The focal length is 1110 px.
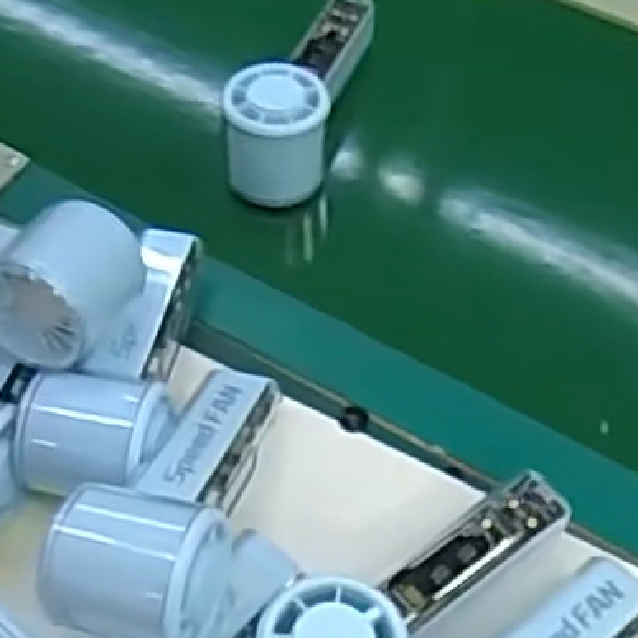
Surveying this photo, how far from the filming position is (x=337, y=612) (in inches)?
16.83

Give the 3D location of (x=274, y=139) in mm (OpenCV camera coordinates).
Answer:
(-23, -95, 587)

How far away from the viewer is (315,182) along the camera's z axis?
2.021 ft

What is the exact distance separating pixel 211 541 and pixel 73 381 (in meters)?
0.117

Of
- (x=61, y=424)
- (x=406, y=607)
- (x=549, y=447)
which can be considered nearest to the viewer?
(x=406, y=607)

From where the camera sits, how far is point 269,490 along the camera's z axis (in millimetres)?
509

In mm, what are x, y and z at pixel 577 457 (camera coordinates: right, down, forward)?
(129, 69, 558)

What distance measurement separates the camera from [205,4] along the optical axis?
2.717ft

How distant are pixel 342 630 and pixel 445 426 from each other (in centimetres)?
16.3

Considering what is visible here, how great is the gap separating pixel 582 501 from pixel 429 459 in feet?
0.249

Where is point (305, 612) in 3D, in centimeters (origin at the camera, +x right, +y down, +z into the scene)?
(-0.5, 11.3, 42.7)

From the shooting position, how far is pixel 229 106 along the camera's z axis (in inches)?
22.93

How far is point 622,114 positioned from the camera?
849mm

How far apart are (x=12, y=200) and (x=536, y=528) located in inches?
13.23

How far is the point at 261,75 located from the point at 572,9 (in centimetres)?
30.8

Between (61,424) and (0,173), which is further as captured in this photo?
(0,173)

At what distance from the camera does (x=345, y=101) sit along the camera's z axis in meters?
0.683

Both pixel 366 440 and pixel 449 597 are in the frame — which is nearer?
pixel 449 597

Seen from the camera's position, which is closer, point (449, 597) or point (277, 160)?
point (449, 597)

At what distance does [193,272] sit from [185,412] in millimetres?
100

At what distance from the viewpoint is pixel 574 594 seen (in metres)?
0.458

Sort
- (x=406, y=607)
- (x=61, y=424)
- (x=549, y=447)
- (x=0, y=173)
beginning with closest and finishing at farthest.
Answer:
(x=406, y=607) → (x=61, y=424) → (x=549, y=447) → (x=0, y=173)

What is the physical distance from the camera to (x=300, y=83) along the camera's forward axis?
599 mm
